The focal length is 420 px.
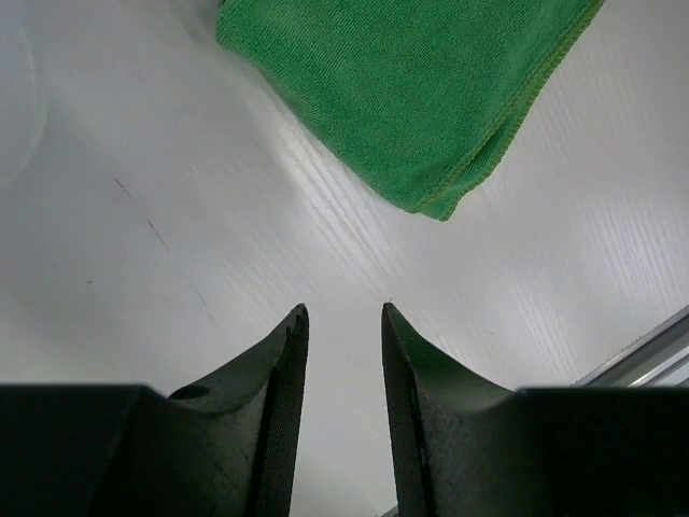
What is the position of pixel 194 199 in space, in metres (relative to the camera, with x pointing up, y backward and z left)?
(0.025, -0.221, 0.076)

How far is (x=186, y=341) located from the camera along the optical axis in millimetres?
249

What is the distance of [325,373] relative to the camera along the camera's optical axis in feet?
0.924

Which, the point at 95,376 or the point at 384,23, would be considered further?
the point at 95,376

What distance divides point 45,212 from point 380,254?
0.176m

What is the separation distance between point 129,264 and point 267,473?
0.177 metres

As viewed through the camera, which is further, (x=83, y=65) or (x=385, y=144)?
(x=385, y=144)

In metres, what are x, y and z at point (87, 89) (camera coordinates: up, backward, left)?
(0.071, -0.193, 0.114)

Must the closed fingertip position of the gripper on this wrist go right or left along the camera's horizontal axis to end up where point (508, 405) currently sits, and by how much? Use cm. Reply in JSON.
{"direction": "right", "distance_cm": 1.9}

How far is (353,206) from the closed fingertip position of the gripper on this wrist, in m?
0.103

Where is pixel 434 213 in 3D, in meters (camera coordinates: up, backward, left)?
(0.021, -0.250, -0.055)

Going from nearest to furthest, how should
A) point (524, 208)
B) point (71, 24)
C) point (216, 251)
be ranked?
point (71, 24) < point (216, 251) < point (524, 208)

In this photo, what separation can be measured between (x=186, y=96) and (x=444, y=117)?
0.429 ft

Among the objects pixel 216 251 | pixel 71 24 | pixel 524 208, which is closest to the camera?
pixel 71 24

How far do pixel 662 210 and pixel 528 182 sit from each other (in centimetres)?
12.2

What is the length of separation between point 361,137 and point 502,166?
0.304 ft

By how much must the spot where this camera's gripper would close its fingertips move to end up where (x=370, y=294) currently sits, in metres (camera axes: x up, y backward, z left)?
(-0.011, -0.118, -0.020)

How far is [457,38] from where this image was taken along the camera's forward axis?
0.699 ft

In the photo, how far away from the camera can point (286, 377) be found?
0.103 metres

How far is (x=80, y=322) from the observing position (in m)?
0.231

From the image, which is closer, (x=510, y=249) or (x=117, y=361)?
(x=117, y=361)

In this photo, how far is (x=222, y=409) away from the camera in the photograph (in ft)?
0.193

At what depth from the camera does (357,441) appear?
31.2 cm

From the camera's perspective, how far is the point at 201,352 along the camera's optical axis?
25.5 cm

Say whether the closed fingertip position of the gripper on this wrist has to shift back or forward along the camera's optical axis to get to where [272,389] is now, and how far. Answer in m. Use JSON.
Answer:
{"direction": "back", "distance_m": 0.064}

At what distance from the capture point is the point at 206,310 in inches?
9.65

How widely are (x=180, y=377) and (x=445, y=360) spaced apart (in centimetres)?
20.9
